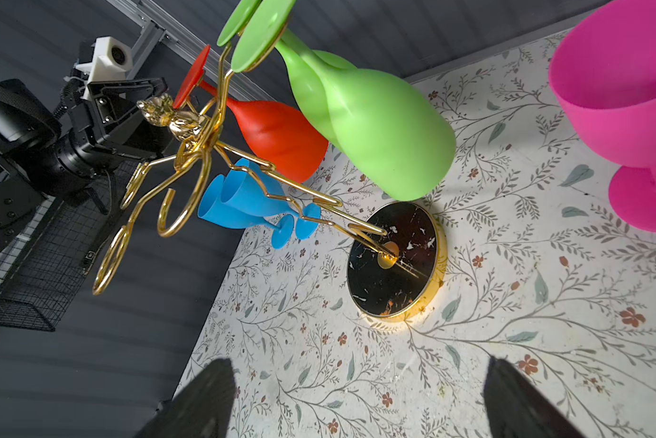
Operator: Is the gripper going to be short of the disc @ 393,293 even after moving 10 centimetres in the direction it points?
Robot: yes
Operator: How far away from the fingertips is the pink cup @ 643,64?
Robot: approx. 27.6 centimetres
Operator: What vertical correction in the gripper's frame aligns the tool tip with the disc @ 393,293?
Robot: 19.5 centimetres down
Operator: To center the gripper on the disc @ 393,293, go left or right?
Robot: right
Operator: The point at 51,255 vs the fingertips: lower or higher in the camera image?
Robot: higher
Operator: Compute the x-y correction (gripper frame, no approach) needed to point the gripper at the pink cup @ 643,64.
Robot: 20.3 centimetres right / 6.3 centimetres up
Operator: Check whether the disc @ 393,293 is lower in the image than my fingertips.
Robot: no
